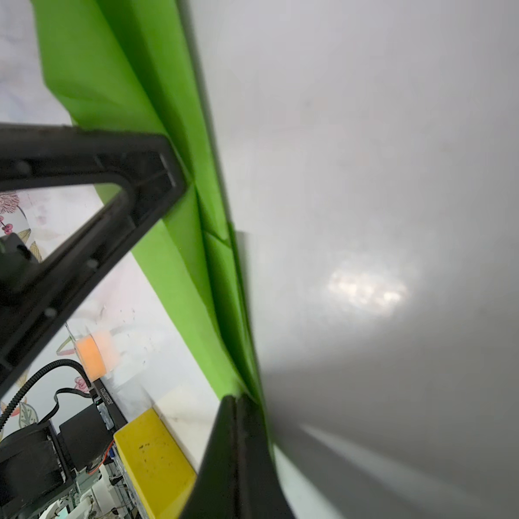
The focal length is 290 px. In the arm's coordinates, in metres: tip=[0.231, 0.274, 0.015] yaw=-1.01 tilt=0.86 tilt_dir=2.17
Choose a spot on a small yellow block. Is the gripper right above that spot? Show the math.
Small yellow block: pixel (162, 474)
Going straight down, the gripper lands at: (244, 400)
Offset right in the picture ≈ -0.054 m
Offset up in the picture ≈ -0.111 m
Picture right, in the arm's axes = (cos(yaw), sin(yaw)) = (cos(-1.01), sin(-1.01)) = (0.532, -0.847)
Picture up, in the arm's axes = (-sin(yaw), cos(yaw)) = (0.847, 0.532)
Move = offset right × picture right + offset up × picture up = -0.054 × (0.532, -0.847) + (-0.111) × (0.847, 0.532) = (-0.123, -0.013) m
Goal = tip + move = (0.231, 0.274) + (-0.123, -0.013) = (0.108, 0.261) m
Length of the move = √((-0.123)² + (-0.013)²) = 0.124 m
Lined up (within 0.02 m)? 0.124 ≥ 0.02, so no
